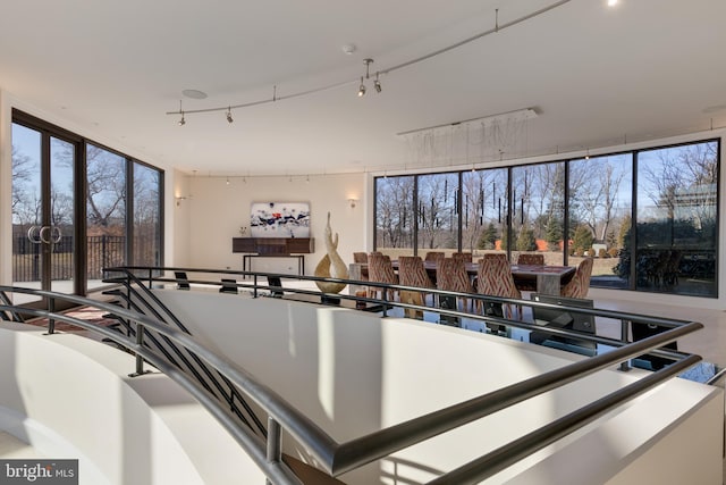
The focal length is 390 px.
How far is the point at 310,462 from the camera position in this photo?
13.0 ft

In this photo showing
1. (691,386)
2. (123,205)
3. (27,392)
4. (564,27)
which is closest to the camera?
(691,386)

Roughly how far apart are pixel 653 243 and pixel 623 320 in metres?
6.60

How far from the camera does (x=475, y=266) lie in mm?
5516

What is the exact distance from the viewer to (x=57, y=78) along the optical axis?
434cm

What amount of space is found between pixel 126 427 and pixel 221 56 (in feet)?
10.9

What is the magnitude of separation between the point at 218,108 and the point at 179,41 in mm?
1880

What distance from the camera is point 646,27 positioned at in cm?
321

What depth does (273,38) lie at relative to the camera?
3420 millimetres

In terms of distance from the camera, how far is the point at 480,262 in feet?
15.8

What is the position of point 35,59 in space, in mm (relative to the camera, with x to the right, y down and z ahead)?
(-3268, -1824, 3875)

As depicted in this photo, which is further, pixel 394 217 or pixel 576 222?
pixel 394 217

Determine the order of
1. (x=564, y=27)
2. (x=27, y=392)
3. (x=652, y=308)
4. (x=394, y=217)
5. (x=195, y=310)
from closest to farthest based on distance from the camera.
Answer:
1. (x=27, y=392)
2. (x=564, y=27)
3. (x=195, y=310)
4. (x=652, y=308)
5. (x=394, y=217)

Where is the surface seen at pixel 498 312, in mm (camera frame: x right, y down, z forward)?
(1199, 622, 3434)

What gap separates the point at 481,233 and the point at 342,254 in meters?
3.74

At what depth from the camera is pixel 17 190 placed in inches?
195

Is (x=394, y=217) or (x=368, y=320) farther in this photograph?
(x=394, y=217)

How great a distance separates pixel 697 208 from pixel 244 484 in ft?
27.0

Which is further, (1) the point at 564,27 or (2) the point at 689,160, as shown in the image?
(2) the point at 689,160

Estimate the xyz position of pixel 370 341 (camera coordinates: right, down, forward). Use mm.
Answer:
(60, 801, 3148)

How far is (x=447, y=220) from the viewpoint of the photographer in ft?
31.2

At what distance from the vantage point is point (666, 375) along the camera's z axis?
1.16 meters

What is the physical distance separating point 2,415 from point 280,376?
2024 mm
